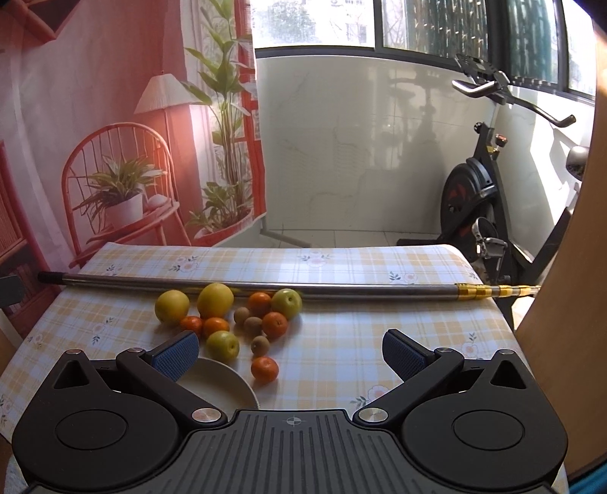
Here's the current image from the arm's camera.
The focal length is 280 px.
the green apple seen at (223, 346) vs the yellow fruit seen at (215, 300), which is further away The yellow fruit is the more distant one.
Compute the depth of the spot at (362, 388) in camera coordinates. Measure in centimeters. About 33.4cm from the camera.
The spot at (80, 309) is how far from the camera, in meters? Maybe 0.463m.
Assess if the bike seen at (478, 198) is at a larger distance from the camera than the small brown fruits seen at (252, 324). yes
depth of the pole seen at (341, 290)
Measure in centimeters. It's roughly 45.6cm from the lens.
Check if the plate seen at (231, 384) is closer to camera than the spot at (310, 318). yes
